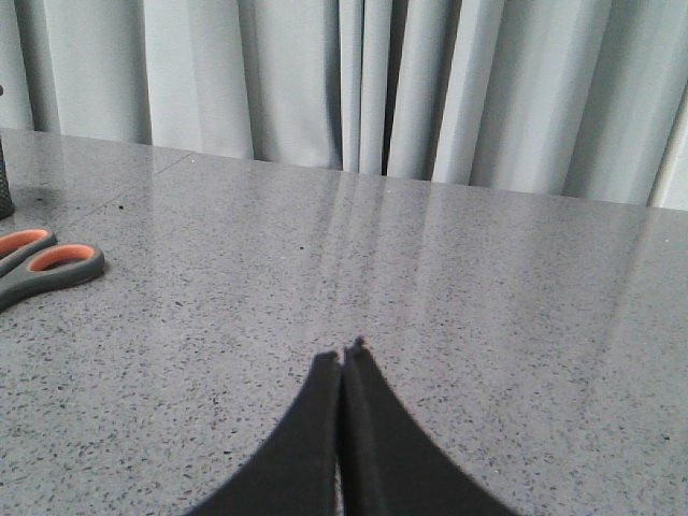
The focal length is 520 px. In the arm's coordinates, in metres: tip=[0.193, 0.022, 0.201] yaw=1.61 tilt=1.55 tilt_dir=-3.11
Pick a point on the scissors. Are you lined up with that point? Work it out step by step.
Scissors: pixel (37, 266)
Going straight down, the gripper lands: below the image
Offset right in the image ~ -0.191 m
Offset up in the image ~ 0.215 m
Image right, in the arm's axes = (cos(yaw), sin(yaw)) = (cos(1.61), sin(1.61)) = (-0.039, 0.999)
Image up, in the arm's axes = (-sin(yaw), cos(yaw)) = (-0.999, -0.039)
Move = offset right * image right + offset up * image up = -0.191 * (-0.039, 0.999) + 0.215 * (-0.999, -0.039) = (-0.207, -0.199) m
New position = tip + move = (0.193, 0.022) + (-0.207, -0.199) = (-0.014, -0.177) m
Distance to move = sqrt((-0.207)**2 + (-0.199)**2) = 0.287 m
Lined up (within 0.02 m)? 0.287 >= 0.02, so no
